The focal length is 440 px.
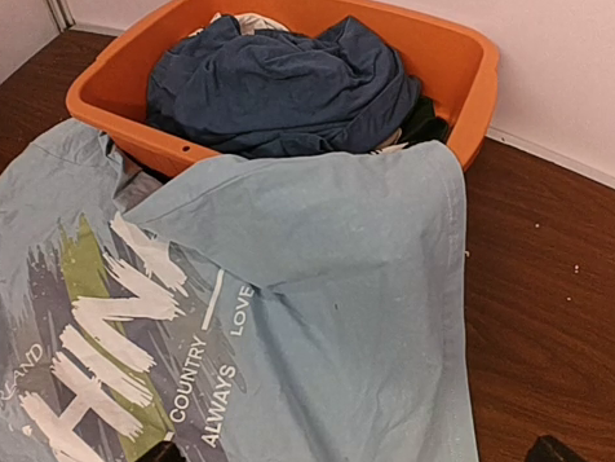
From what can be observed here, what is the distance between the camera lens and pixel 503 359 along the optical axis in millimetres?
324

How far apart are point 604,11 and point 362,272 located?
339mm

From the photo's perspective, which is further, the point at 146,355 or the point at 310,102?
the point at 310,102

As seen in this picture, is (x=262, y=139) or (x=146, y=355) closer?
(x=146, y=355)

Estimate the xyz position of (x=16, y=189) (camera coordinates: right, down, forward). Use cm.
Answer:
(-35.1, -5.0, 44.7)

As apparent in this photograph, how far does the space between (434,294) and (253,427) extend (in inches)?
6.54

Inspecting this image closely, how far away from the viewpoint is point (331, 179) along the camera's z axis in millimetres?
289

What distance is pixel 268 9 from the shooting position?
49.3cm

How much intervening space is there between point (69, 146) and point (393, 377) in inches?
17.30

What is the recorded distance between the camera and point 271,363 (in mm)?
334

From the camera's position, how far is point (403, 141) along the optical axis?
16.74 inches

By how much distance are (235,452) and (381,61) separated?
387 mm

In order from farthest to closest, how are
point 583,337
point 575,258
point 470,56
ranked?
point 470,56 → point 575,258 → point 583,337

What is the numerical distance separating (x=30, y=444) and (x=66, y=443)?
0.061 meters

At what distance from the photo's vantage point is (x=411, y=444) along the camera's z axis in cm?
27.0

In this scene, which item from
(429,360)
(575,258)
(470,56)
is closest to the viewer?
(429,360)

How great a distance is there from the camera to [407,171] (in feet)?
0.962

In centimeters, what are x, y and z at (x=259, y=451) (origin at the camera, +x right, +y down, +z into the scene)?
(-3.8, 16.1, 29.5)

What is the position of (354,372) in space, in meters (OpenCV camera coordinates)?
(0.035, 0.106, 0.318)

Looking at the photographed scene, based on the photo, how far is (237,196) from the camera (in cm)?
30.7

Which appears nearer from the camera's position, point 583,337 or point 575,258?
point 583,337

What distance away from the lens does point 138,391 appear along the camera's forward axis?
0.326 metres

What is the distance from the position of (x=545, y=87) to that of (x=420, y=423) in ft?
1.209
